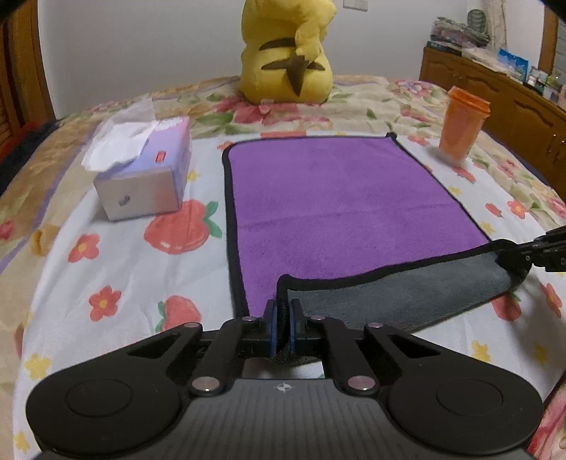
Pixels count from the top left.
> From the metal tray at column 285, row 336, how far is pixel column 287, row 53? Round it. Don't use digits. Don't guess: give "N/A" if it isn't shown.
N/A
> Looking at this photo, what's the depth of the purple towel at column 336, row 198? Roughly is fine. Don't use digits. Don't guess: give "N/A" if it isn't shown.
Two hundred eighty-one millimetres
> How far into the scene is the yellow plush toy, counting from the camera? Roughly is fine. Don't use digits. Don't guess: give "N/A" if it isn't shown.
Four hundred eighty-one millimetres
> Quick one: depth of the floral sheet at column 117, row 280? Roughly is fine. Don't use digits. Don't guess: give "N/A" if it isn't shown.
One hundred ninety-six millimetres
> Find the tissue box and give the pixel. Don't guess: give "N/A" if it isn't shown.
column 145, row 173
